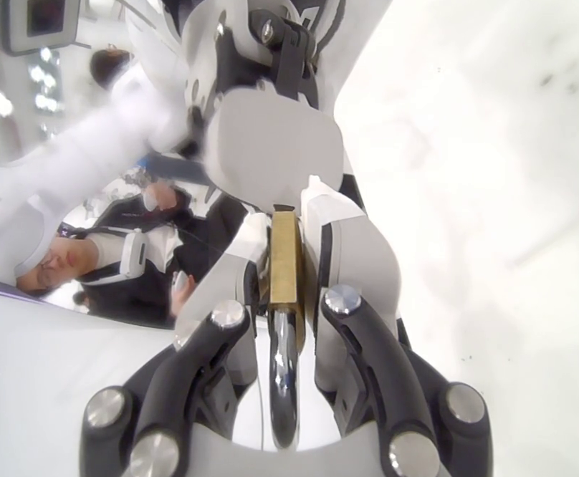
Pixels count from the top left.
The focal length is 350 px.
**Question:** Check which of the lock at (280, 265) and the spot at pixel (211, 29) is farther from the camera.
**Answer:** The spot at pixel (211, 29).

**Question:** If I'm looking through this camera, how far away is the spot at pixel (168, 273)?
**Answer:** 120.6 centimeters.

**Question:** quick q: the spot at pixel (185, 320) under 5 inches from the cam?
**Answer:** Yes.

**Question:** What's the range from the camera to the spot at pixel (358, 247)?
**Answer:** 9.4 centimeters.

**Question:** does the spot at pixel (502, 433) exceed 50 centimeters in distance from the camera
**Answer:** No.

